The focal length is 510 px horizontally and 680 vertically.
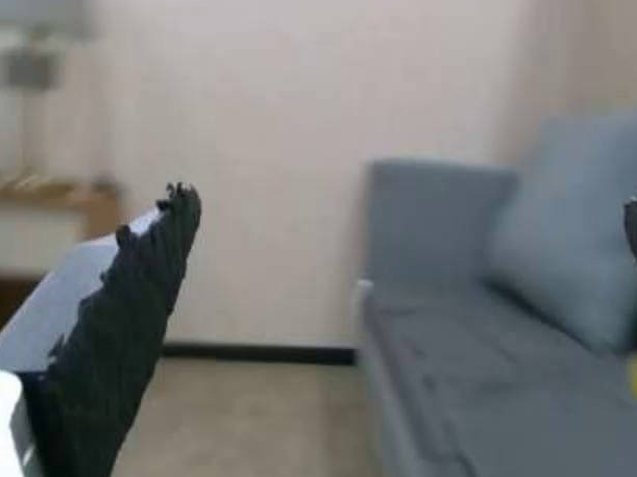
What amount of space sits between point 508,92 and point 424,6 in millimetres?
389

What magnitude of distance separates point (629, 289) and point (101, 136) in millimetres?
1612

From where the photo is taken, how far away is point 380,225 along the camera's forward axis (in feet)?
5.501

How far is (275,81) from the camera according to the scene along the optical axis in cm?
177.5

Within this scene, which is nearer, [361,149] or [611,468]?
[611,468]

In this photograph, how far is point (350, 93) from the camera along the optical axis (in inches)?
70.32

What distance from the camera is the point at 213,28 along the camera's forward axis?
175.2 centimetres

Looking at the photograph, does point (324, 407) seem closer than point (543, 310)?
No

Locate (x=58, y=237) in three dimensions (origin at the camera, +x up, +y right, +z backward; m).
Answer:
(0.004, -0.701, -1.453)

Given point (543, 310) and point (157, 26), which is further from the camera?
point (157, 26)

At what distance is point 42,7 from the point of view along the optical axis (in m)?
1.428

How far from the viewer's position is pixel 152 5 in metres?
1.740

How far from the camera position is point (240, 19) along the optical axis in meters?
1.751

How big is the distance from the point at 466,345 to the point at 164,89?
48.95 inches

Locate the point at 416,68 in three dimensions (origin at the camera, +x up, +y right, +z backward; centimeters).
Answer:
(46.2, 35.6, -178.3)

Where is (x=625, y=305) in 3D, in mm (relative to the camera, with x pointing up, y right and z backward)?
(-107, 650, -1019)

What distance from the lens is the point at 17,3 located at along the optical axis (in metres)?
1.409

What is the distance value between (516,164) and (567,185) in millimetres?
590

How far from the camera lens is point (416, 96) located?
179.2cm

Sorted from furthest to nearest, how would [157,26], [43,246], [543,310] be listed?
1. [157,26]
2. [43,246]
3. [543,310]

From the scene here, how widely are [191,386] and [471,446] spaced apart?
45.56 inches

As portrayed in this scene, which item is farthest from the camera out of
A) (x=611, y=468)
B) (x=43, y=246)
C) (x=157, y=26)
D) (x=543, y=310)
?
(x=157, y=26)

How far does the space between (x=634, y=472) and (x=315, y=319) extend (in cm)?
129.8
